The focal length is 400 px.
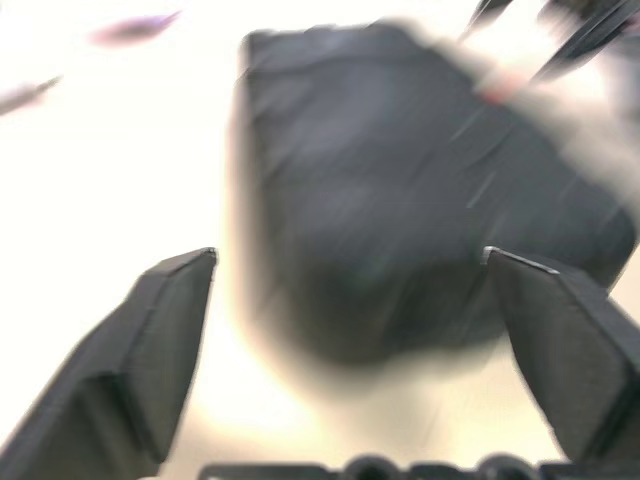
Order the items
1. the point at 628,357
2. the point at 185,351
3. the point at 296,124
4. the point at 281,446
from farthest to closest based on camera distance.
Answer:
the point at 296,124 > the point at 281,446 > the point at 185,351 > the point at 628,357

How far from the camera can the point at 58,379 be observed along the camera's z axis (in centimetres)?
5.8

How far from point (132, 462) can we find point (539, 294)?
0.081 metres

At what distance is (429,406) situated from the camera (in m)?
0.131

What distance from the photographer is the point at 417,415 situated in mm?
129

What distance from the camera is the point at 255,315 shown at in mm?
154

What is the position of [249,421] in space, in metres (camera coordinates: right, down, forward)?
(-0.023, 0.059, 0.128)

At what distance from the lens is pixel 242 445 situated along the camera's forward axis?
0.122m

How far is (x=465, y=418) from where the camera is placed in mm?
128

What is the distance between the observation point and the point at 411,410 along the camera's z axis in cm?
13.1

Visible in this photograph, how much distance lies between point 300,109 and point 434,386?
0.136 meters

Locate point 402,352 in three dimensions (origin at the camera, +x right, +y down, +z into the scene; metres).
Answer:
(0.028, 0.038, 0.135)

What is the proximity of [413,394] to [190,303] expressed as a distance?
87mm

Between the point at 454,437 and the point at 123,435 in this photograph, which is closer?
the point at 123,435

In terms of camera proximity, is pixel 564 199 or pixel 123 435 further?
pixel 564 199

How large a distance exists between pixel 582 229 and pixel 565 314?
0.076m

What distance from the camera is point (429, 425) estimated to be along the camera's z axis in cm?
12.7

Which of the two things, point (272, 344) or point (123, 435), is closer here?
point (123, 435)

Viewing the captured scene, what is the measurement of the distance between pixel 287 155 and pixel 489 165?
7.9 cm

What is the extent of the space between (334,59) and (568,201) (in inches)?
5.97

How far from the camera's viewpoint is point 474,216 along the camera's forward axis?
12.8 centimetres

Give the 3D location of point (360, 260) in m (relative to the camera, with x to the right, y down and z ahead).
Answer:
(0.013, 0.006, 0.127)

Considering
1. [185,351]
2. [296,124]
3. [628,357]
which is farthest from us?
[296,124]
